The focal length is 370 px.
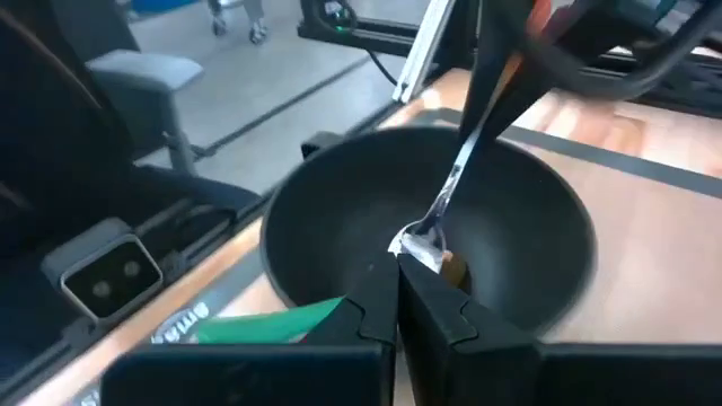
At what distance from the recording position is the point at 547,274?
17.9 centimetres

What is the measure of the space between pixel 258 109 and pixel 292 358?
2.114 meters

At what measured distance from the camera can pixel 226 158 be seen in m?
1.693

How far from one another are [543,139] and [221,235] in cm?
28.9

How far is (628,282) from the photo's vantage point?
21.6cm

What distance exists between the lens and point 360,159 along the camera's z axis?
0.230 m

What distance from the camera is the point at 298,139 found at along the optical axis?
1750mm

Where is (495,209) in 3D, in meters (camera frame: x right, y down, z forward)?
(0.079, 0.003, 0.214)

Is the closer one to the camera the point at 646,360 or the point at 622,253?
the point at 646,360

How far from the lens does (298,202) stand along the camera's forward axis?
0.683 ft

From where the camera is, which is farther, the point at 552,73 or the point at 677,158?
the point at 677,158

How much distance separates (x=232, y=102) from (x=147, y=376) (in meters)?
2.276

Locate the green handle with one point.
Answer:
(272, 321)

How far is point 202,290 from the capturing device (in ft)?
0.792

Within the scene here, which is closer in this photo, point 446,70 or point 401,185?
point 401,185

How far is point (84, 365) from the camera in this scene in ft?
0.685

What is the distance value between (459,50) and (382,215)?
0.309 meters

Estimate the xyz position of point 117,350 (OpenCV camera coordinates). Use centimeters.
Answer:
(-14.3, 8.6, 21.4)
